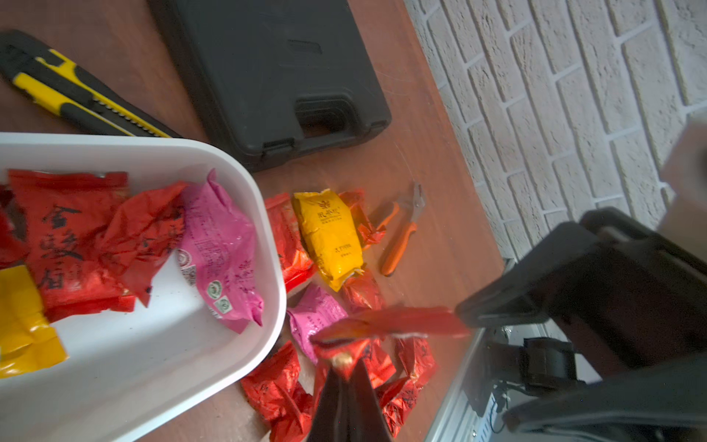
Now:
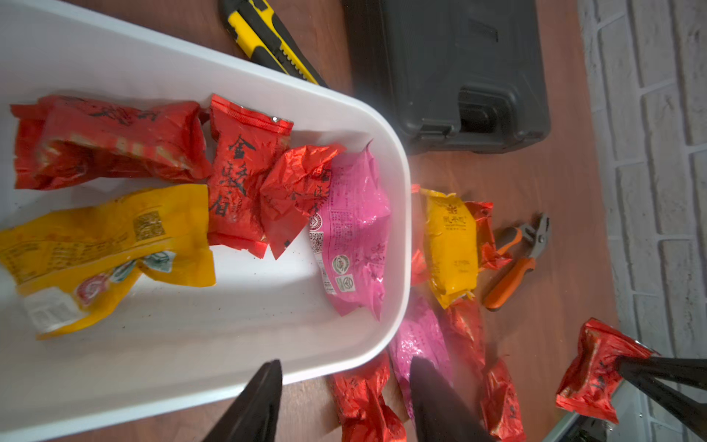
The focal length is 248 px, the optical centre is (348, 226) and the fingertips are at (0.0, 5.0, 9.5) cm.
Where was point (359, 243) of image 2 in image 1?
[229, 265]
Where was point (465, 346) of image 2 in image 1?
[367, 314]
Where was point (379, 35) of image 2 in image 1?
[198, 70]
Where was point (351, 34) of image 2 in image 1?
[178, 69]
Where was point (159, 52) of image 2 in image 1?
out of view
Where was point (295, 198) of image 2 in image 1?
[147, 244]
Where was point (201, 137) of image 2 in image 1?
[4, 218]
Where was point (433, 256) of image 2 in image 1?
[316, 250]
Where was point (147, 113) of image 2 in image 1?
out of view
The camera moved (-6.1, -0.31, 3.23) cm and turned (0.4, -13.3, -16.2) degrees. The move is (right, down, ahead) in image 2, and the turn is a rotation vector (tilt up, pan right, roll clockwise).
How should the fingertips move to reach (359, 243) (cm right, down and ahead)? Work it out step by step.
Match in image 1: (229, 265)
Lens distortion: small
With the camera's turn undone = (229, 265) rotated by (-0.4, 13.3, 16.2) degrees = (287, 239)
Shift in x = 287 − 359 = -72 px
Pixels from centre = 287 − 348 = -61 px
Depth = (focal length × move right − pixels from centre × move ahead) / shift = (248 × (-6.1) − (-61) × 3.23) / (-72) = (-1512.8 − (-197.03)) / (-72) = -1315.77 / (-72) = 18.3 cm
Right of the camera = (x − centre x) × depth / focal length = (359 − 348) × 18.3 / 248 = 0.8 cm
Down from the camera = (y − centre y) × depth / focal length = (243 − 226) × 18.3 / 248 = 1.3 cm
From the fingertips = (right, down, depth) − fingertips = (0.8, 1.3, 18.3) − (0.0, 5.0, 9.5) = (0.8, -3.7, 8.8) cm
Is that point where the fingertips would close? no
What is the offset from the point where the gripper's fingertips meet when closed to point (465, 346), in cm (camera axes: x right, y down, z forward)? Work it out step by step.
Match in image 1: (367, 314)
Lens distortion: small
With the camera's turn undone = (367, 314) rotated by (-0.4, 13.3, 16.2) degrees = (399, 329)
Shift in x = 399 − 465 = -66 px
Pixels from centre = 399 − 348 = 51 px
Depth = (focal length × move right − pixels from centre × move ahead) / shift = (248 × (-6.1) − 51 × 3.23) / (-66) = (-1512.8 − 164.73) / (-66) = -1677.53 / (-66) = 25.4 cm
Right of the camera ≈ 12.0 cm
Down from the camera ≈ 11.5 cm
From the fingertips = (right, down, depth) − fingertips = (12.0, 11.5, 25.4) − (0.0, 5.0, 9.5) = (12.0, 6.5, 15.9) cm
Is that point where the fingertips would close? no
